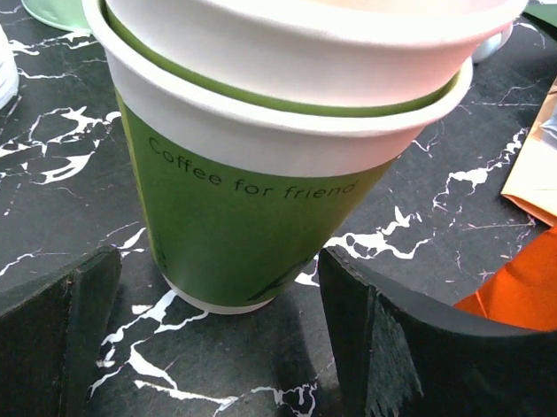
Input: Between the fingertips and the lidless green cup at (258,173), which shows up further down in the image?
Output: The fingertips.
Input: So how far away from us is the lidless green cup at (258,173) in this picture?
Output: About 75 millimeters.
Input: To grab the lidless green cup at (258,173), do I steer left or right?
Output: Right.
